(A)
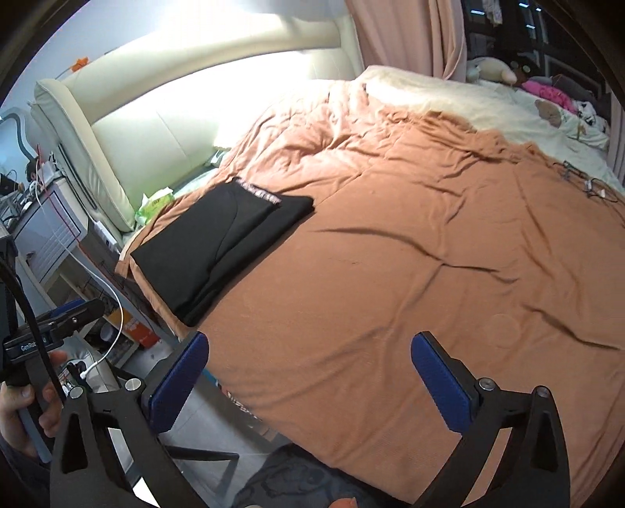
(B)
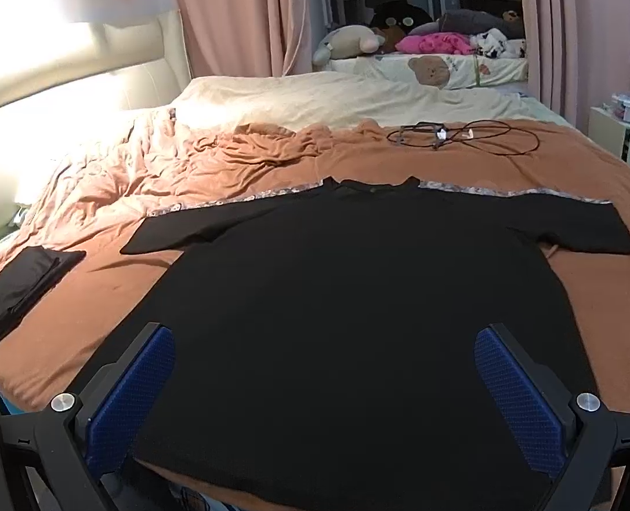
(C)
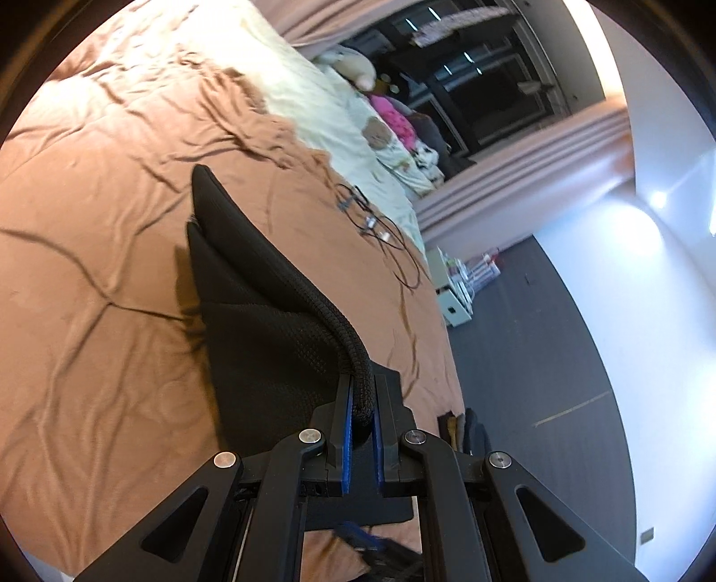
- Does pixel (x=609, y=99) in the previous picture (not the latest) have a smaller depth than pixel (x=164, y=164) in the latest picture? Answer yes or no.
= no
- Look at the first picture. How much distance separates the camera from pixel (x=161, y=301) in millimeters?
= 432
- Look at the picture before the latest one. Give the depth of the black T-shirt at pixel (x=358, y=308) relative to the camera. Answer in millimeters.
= 353
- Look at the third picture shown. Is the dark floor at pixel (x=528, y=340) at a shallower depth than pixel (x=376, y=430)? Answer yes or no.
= no
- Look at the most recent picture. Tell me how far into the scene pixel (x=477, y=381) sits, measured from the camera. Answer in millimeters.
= 1671
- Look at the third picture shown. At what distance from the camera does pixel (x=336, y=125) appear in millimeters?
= 854
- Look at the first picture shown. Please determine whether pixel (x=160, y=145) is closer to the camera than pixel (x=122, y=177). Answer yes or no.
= no
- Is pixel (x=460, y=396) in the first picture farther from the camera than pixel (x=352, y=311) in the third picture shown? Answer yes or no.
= no
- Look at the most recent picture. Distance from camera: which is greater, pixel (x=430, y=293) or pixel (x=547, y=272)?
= pixel (x=547, y=272)
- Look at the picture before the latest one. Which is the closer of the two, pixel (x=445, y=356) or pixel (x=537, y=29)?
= pixel (x=445, y=356)
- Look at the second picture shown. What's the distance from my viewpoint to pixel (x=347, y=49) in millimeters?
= 1681
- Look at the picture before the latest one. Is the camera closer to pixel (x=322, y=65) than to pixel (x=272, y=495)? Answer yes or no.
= no
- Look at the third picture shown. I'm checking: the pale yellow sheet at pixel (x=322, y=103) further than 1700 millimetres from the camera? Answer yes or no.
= no
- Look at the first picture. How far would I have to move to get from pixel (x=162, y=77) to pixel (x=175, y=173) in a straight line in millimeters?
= 445
